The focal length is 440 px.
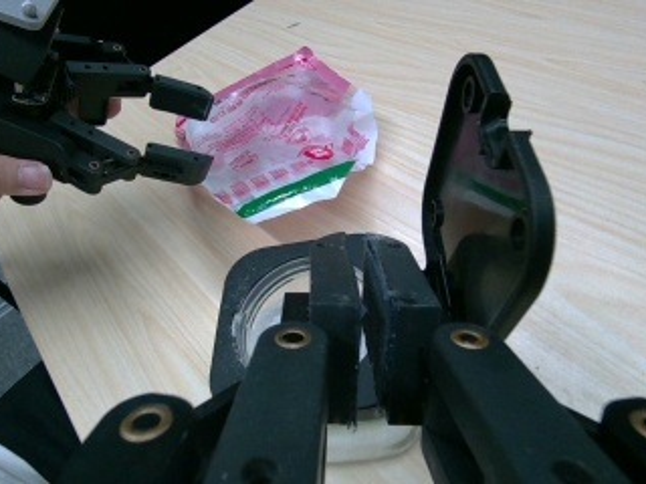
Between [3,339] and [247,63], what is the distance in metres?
1.14

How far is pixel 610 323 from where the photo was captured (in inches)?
8.67

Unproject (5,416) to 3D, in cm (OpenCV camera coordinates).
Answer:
(-24.0, 13.2, 32.6)

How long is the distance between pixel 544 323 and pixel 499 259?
17.4 centimetres

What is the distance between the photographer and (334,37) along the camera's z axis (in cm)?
45.7

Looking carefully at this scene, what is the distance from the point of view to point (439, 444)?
7.1 cm

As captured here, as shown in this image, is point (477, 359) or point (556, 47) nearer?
point (477, 359)

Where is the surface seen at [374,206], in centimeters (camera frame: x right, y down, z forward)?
(3.5, -2.4, 30.3)

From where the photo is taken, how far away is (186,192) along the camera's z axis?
0.36 meters

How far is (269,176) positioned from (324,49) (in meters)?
0.23

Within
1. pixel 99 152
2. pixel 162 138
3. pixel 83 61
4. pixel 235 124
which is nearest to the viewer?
pixel 99 152

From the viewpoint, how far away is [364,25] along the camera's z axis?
1.502 ft

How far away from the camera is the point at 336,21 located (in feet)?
1.57

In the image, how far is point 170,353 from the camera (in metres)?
0.27

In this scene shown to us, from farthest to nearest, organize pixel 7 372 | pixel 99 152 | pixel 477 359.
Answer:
pixel 7 372, pixel 99 152, pixel 477 359

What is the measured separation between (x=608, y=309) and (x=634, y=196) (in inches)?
3.21

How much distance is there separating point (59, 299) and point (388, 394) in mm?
317

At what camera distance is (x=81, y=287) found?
0.32 m

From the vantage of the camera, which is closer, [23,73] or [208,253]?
[23,73]

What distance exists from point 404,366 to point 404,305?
1.1 centimetres

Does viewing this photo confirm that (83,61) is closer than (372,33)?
Yes

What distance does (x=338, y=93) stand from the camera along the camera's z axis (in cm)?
35.4

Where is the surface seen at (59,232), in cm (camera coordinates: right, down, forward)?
(-22.4, -0.8, 36.7)
